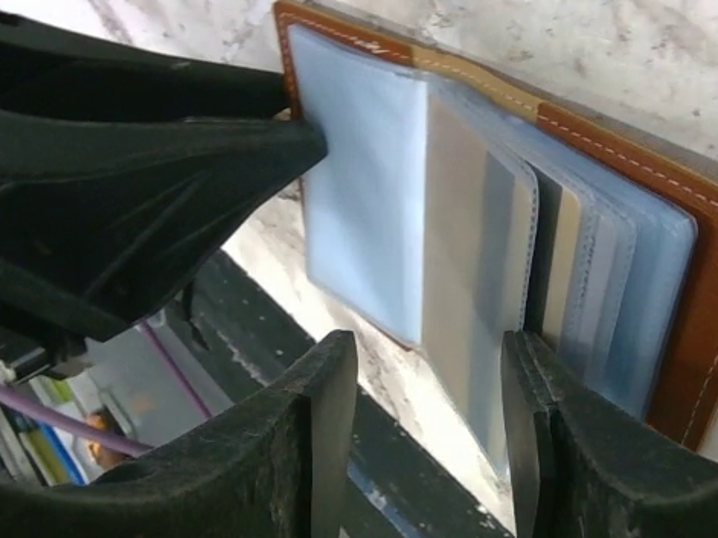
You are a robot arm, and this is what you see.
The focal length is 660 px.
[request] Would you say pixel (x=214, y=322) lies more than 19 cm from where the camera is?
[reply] yes
